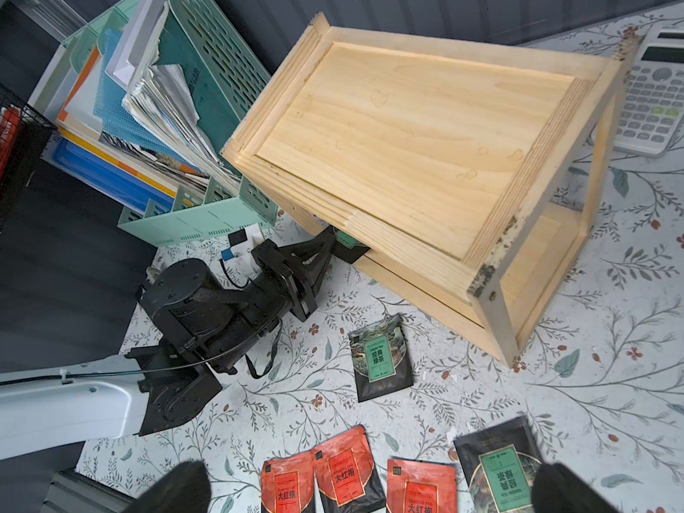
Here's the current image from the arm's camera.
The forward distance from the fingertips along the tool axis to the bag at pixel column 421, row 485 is 187mm.
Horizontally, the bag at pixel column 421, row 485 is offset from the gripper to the right.
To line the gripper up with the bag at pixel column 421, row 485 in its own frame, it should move 50mm right and 270mm down.
